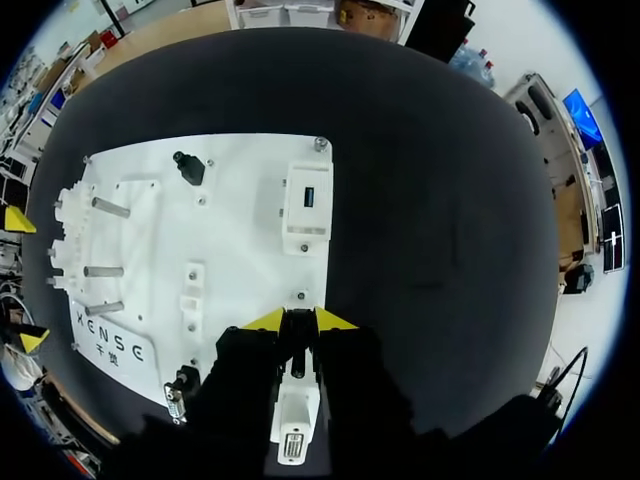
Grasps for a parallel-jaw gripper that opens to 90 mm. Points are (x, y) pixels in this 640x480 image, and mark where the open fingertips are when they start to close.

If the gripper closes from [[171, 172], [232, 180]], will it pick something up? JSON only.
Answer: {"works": true}

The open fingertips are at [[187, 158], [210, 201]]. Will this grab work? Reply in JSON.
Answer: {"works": true}

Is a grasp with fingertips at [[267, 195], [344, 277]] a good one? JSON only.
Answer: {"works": false, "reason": "slips"}

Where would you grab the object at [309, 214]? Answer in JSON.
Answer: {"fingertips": [[269, 202], [345, 209]]}

